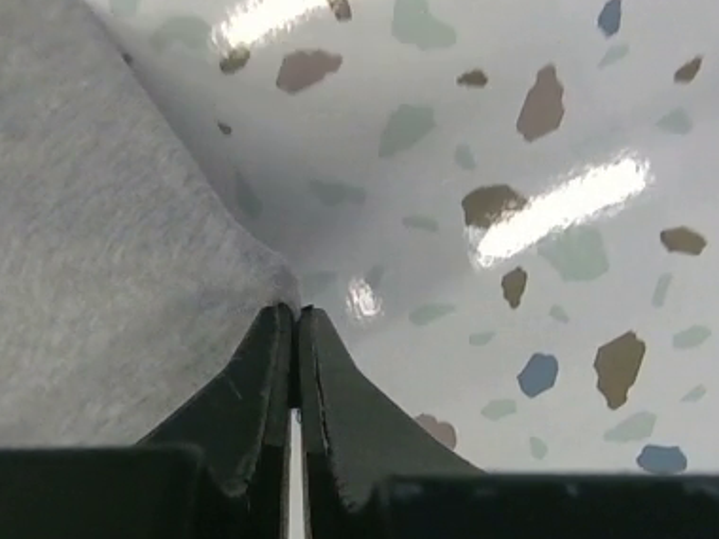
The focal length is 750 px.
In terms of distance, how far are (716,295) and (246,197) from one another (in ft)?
0.496

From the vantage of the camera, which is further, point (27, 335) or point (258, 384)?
point (27, 335)

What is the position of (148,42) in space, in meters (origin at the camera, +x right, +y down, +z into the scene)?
(-0.066, -0.071, 0.226)

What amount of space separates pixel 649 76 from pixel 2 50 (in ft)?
0.658

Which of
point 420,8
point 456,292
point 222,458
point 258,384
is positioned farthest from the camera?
point 456,292

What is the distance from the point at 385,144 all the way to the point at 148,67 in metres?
0.079

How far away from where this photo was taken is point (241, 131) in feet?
0.765

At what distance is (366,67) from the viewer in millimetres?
226

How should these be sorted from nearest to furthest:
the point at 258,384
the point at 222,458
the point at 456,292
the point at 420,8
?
the point at 222,458
the point at 258,384
the point at 420,8
the point at 456,292

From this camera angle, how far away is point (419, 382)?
25.4 cm

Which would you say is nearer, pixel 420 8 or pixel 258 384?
pixel 258 384

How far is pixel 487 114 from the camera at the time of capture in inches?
9.01

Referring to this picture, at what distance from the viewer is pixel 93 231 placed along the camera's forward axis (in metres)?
0.236

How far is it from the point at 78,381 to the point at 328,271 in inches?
3.72

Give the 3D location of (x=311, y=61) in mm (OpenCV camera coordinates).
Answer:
(-15, -64, 226)

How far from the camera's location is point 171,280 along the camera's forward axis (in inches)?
9.26

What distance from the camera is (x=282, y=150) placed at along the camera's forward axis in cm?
23.4

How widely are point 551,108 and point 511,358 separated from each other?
0.267 ft

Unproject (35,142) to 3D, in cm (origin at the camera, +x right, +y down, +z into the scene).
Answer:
(-10.5, -4.1, 23.2)

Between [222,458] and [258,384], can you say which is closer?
[222,458]

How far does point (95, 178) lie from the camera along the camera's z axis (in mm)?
233

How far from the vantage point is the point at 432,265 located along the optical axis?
243 millimetres

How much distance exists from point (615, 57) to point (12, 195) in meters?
0.194
